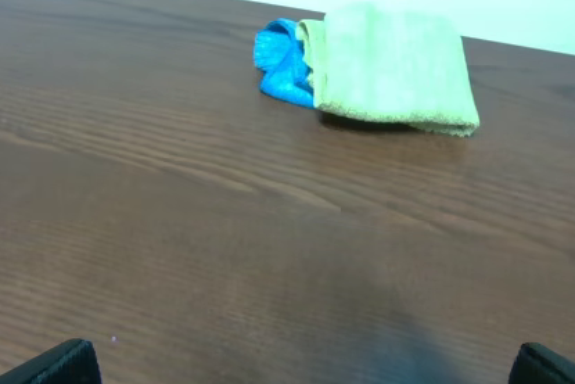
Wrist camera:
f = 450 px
Quick one: is the green cloth at 384,57 under 30 cm wide? Yes or no? -> Yes.
